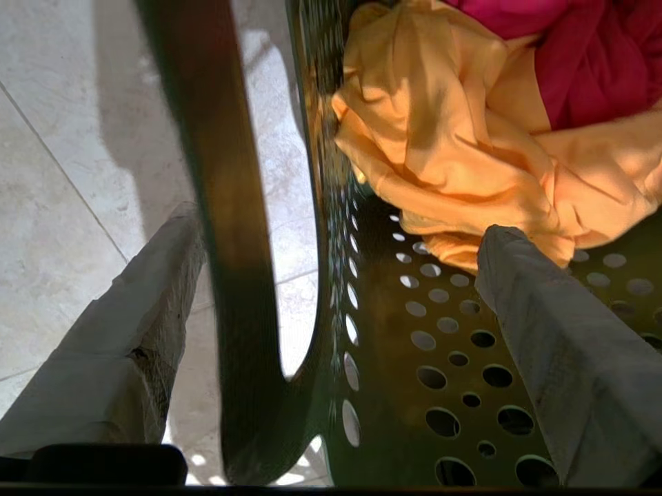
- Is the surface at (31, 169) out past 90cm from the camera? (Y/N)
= N.
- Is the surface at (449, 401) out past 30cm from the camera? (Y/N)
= N.
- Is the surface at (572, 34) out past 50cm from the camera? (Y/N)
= N.
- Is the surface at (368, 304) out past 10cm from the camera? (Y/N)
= Y.
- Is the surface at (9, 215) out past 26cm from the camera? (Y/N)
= Y.
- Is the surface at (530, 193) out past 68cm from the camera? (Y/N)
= N.
